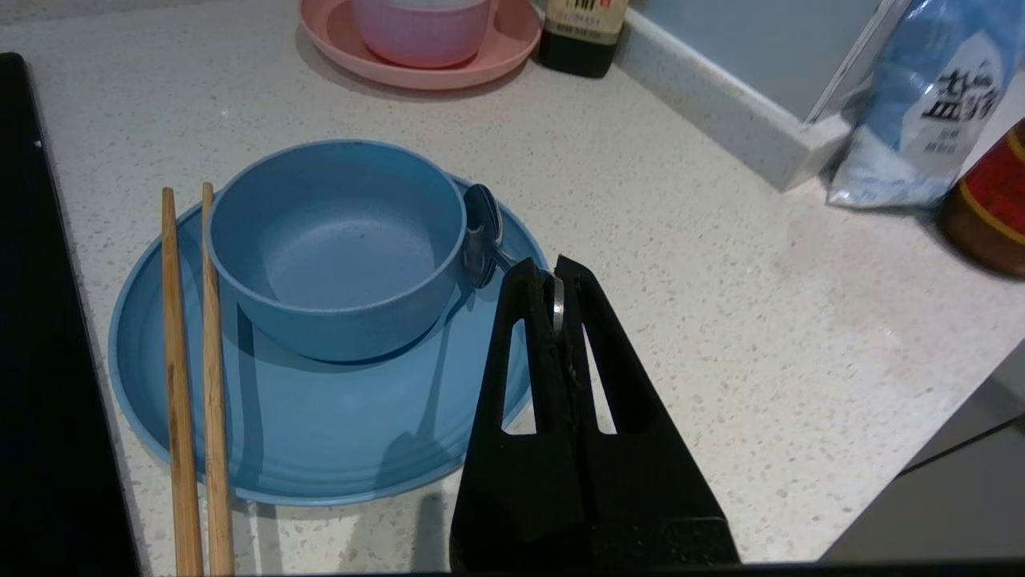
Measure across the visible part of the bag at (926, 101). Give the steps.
True span ≈ 7.8 cm
Edges: (873, 81), (987, 125)
Apparent span = sqrt((987 - 873)^2 + (125 - 81)^2) = 122 px
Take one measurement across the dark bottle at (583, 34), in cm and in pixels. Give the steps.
True span ≈ 5.8 cm
Edges: (543, 26), (617, 41)
Apparent span = sqrt((617 - 543)^2 + (41 - 26)^2) = 76 px
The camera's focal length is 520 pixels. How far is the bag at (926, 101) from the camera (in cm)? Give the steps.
Distance from the camera = focal length * true span / apparent span = 520 * 7.8 / 122 = 33.2 cm
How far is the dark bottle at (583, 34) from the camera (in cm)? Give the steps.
Distance from the camera = focal length * true span / apparent span = 520 * 5.8 / 76 = 39.7 cm
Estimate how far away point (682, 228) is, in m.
0.331
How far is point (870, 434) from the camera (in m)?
0.256
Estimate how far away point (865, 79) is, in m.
0.340
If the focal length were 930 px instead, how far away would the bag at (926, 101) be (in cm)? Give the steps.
Distance from the camera = focal length * true span / apparent span = 930 * 7.8 / 122 = 59.5 cm
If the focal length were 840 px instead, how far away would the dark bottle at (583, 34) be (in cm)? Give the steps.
Distance from the camera = focal length * true span / apparent span = 840 * 5.8 / 76 = 64.1 cm
